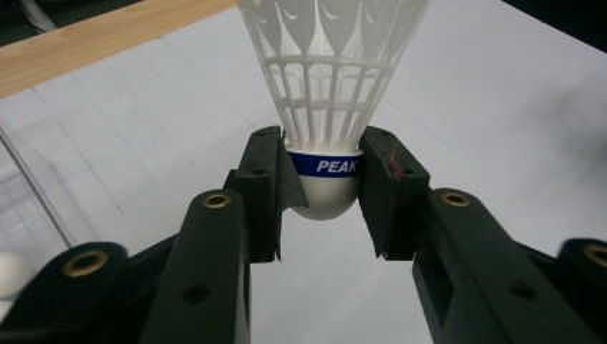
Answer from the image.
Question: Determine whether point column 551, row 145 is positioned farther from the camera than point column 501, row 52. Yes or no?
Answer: no

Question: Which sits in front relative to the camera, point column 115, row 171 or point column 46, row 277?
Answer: Looks like point column 46, row 277.

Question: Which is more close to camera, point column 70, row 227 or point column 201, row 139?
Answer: That would be point column 70, row 227.

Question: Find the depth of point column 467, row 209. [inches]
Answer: 2.9 in from the camera.

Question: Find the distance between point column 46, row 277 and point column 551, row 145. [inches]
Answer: Straight line: 14.4 in.

